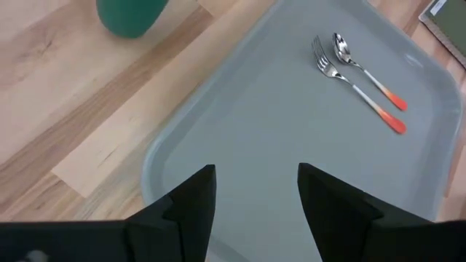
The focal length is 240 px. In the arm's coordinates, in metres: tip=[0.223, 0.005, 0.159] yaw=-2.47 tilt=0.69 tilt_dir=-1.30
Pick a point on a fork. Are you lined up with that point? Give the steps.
Fork: pixel (328, 68)
Spot straight below the gripper: (198, 189)
Offset right in the image ≈ 0.188 m
Offset up in the image ≈ 0.180 m
Image right, in the arm's axes = (cos(yaw), sin(yaw)) = (cos(-2.47), sin(-2.47)) = (-0.783, -0.622)
Image up, in the arm's axes = (-sin(yaw), cos(yaw)) = (0.622, -0.783)
Move = offset right * image right + offset up * image up = 0.188 * (-0.783, -0.622) + 0.180 * (0.622, -0.783) = (-0.035, -0.258) m
Goal = tip + move = (0.223, 0.005) + (-0.035, -0.258) = (0.188, -0.253) m
Distance to move = sqrt((-0.035)^2 + (-0.258)^2) = 0.260 m
Lined up (within 0.02 m)? 0.260 >= 0.02, so no
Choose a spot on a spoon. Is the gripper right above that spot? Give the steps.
Spoon: pixel (340, 46)
Spot straight below the gripper: (198, 189)
Offset right in the image ≈ 0.207 m
Offset up in the image ≈ 0.216 m
Image right, in the arm's axes = (cos(yaw), sin(yaw)) = (cos(-2.47), sin(-2.47)) = (-0.783, -0.622)
Image up, in the arm's axes = (-sin(yaw), cos(yaw)) = (0.622, -0.783)
Move = offset right * image right + offset up * image up = 0.207 * (-0.783, -0.622) + 0.216 * (0.622, -0.783) = (-0.028, -0.298) m
Goal = tip + move = (0.223, 0.005) + (-0.028, -0.298) = (0.195, -0.293) m
Distance to move = sqrt((-0.028)^2 + (-0.298)^2) = 0.299 m
Lined up (within 0.02 m)? 0.299 >= 0.02, so no
